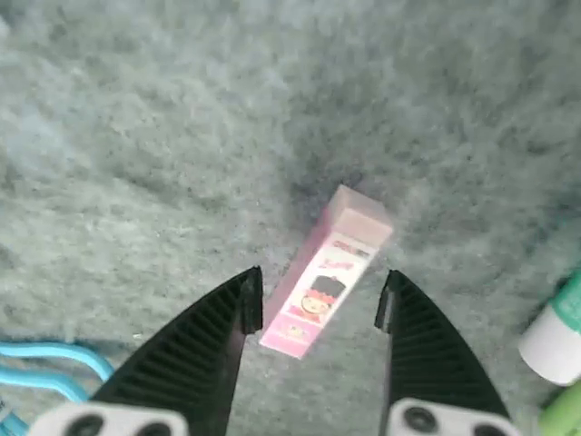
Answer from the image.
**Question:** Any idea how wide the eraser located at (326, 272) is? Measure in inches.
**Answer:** about 0.9 inches

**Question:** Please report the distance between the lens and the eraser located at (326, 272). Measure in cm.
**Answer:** about 12.3 centimeters

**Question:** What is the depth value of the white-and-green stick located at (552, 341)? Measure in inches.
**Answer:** about 5.6 inches

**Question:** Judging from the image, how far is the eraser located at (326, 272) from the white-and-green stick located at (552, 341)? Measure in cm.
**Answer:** about 8.5 centimeters

